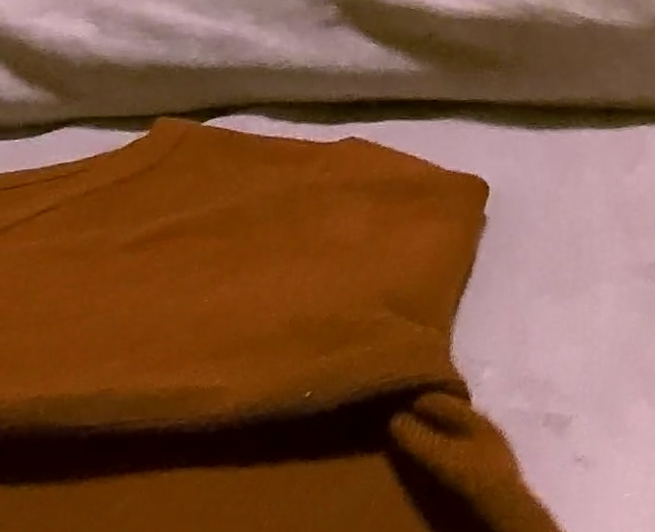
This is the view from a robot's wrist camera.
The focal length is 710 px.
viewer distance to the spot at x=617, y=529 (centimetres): 17
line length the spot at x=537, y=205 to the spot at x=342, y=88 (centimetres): 15
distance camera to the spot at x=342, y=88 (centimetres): 43
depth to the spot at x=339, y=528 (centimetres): 16
